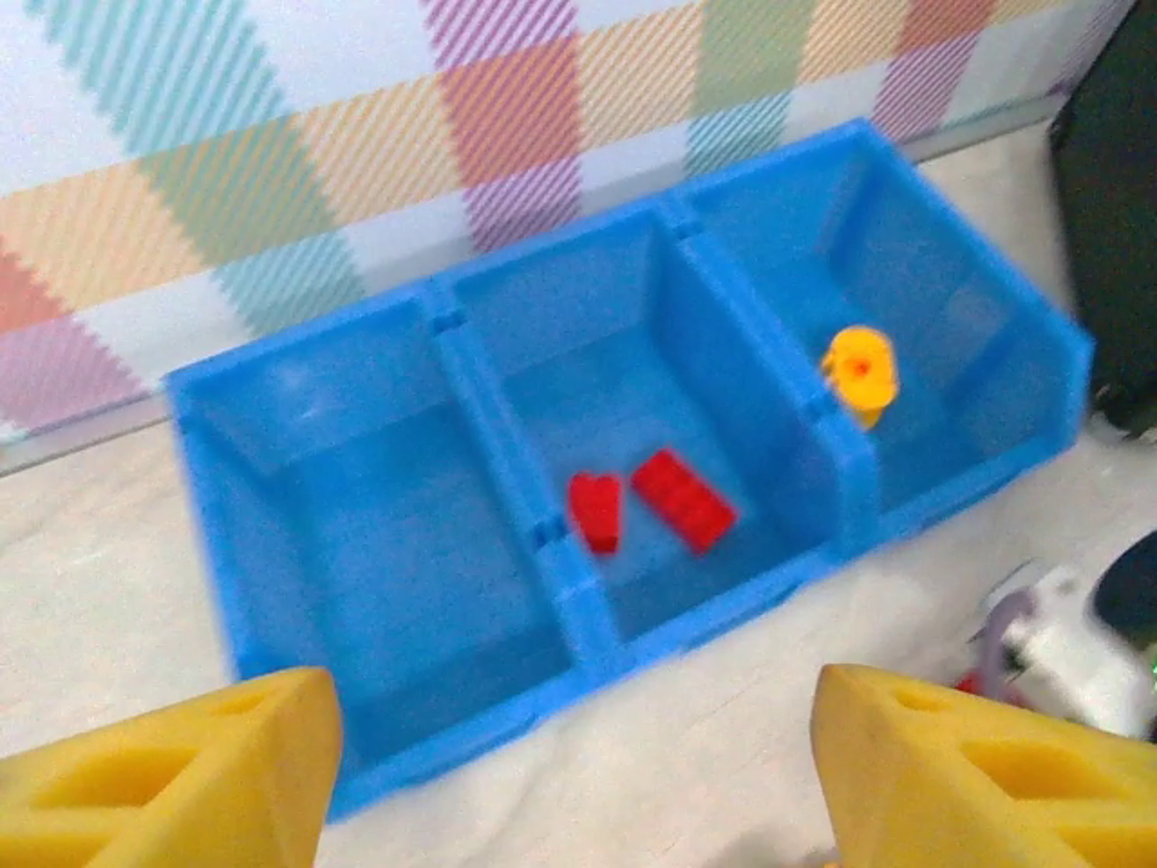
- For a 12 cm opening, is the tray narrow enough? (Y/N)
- N
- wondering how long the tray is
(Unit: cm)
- 45.6 cm
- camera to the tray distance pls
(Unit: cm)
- 45.3 cm
